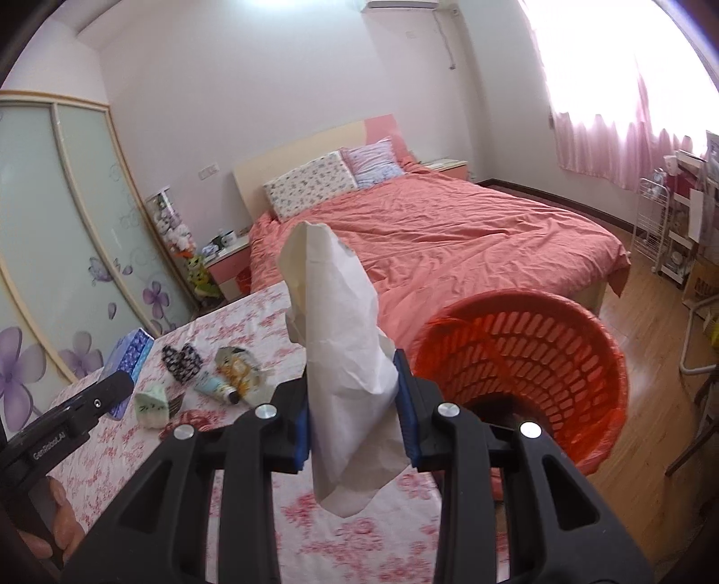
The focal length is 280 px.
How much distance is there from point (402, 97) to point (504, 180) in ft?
4.727

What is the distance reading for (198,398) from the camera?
13.59 inches

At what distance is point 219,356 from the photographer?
387mm

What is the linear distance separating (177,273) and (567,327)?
2.686m

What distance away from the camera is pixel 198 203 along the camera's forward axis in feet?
6.604

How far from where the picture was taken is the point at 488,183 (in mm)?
2795

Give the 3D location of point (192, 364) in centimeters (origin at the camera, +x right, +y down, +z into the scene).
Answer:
(-26.3, 11.3, 37.3)

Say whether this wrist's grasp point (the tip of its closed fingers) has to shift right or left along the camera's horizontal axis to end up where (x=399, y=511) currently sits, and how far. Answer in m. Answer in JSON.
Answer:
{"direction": "right", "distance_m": 0.033}

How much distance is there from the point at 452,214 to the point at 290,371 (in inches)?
46.09

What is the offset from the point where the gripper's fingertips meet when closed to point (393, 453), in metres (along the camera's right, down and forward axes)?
(0.014, 0.028, -0.032)

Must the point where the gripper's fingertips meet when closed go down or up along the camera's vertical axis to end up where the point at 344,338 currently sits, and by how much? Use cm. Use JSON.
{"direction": "up", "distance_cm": 2.1}

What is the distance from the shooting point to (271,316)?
472 mm

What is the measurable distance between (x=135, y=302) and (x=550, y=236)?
7.494 ft

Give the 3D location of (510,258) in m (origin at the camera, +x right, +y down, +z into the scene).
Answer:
(0.500, -0.116, 0.804)

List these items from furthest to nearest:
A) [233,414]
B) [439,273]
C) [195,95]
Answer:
1. [195,95]
2. [439,273]
3. [233,414]

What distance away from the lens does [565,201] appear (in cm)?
195.8

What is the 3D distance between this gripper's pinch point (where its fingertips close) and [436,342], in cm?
24.9

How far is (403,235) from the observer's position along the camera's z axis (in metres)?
1.212

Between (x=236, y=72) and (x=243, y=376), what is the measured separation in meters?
2.491

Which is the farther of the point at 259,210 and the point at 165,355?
the point at 259,210

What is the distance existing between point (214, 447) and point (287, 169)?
91.17 inches

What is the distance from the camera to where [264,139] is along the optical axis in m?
1.963

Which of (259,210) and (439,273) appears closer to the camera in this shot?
(439,273)

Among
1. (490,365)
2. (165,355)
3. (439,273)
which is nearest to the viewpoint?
(165,355)

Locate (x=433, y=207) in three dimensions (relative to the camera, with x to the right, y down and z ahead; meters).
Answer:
(0.406, -0.459, 1.394)

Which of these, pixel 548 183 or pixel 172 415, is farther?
pixel 548 183

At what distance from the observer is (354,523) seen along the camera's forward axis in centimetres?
17.2
